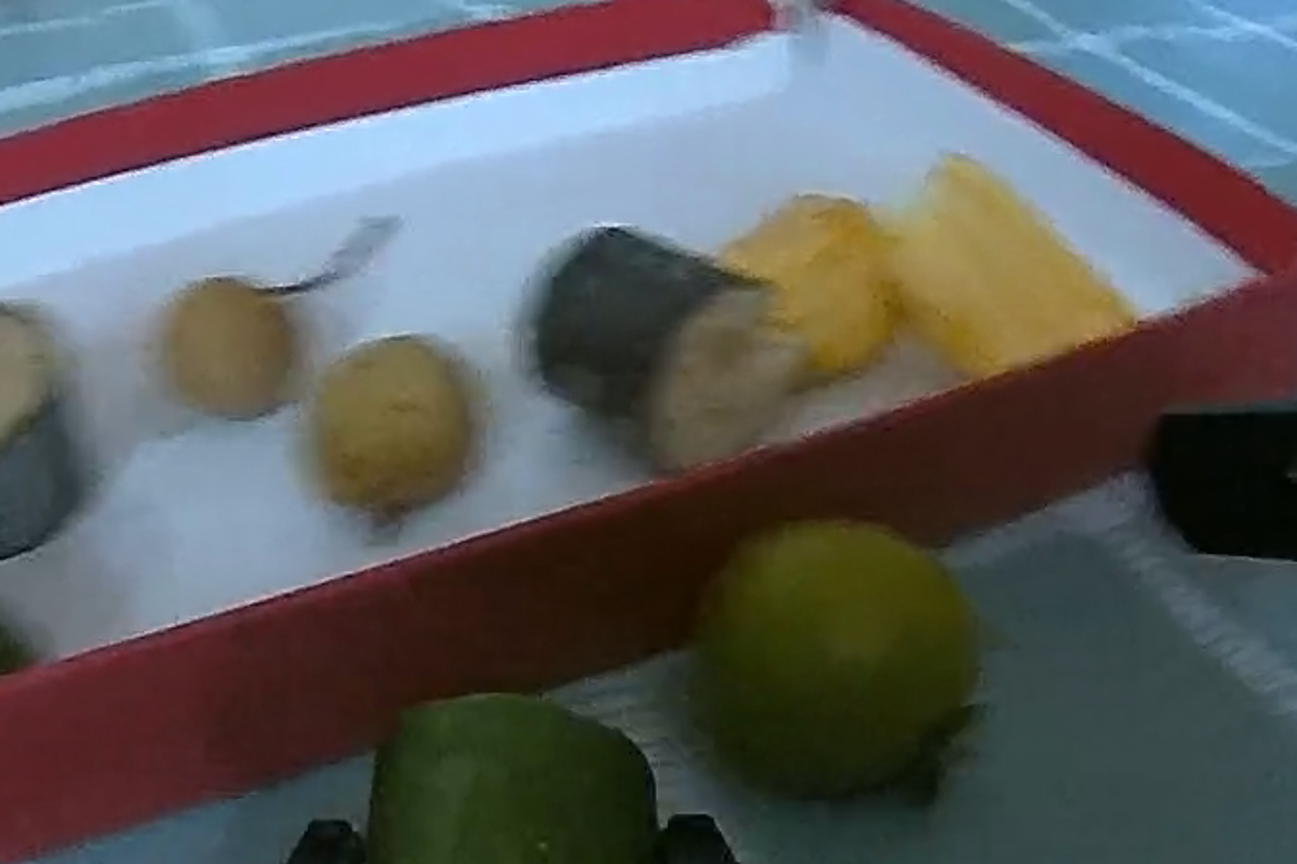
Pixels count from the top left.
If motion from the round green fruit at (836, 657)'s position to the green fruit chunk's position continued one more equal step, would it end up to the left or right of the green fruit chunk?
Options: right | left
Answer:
left
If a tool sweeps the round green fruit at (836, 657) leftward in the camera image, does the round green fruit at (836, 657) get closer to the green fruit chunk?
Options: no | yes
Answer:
yes
